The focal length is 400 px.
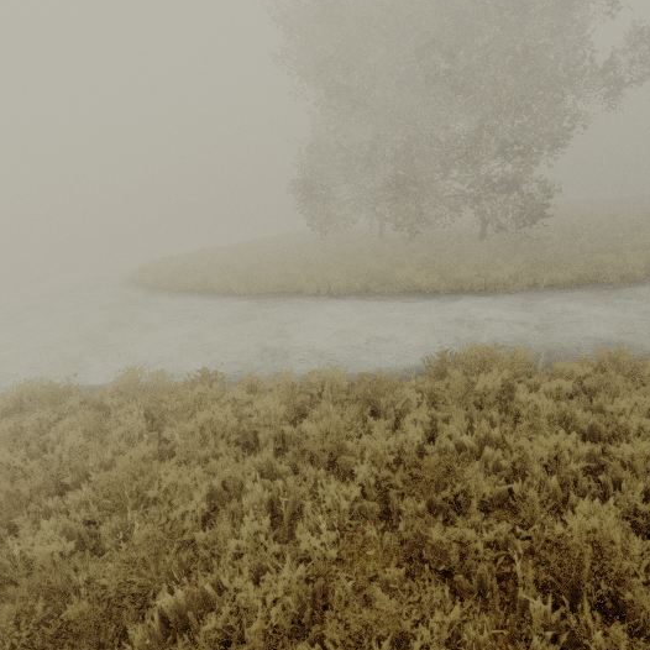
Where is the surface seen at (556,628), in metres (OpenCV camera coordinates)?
(1.71, 2.23, 2.87)

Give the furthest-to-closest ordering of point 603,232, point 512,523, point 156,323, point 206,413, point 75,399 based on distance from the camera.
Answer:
point 603,232, point 156,323, point 75,399, point 206,413, point 512,523

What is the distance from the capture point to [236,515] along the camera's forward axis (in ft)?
13.8

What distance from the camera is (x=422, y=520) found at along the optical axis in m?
3.61

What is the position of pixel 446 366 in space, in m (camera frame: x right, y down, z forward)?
(2.07, 0.70, 6.63)

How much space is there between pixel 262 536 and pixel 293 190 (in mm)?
22846

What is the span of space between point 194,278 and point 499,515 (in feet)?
54.3

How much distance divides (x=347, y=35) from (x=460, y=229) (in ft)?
51.0

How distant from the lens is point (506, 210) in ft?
58.3

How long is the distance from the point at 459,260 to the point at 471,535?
15.2 m

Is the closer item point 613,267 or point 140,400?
point 140,400

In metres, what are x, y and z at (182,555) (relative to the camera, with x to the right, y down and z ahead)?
(-1.36, 2.21, 3.85)

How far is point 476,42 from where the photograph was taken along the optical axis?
15.9 metres

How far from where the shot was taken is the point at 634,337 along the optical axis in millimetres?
8278

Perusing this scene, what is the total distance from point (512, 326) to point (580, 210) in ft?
107

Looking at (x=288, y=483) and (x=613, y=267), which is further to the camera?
(x=613, y=267)

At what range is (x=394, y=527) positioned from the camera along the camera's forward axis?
13.5 ft

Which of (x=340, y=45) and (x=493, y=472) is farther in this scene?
(x=340, y=45)

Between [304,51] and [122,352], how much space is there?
72.3 feet

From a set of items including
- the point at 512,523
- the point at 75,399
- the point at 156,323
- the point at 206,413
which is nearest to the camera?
the point at 512,523

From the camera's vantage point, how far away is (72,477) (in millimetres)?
5189

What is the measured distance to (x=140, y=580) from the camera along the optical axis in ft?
11.9

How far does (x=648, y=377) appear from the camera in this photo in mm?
5576
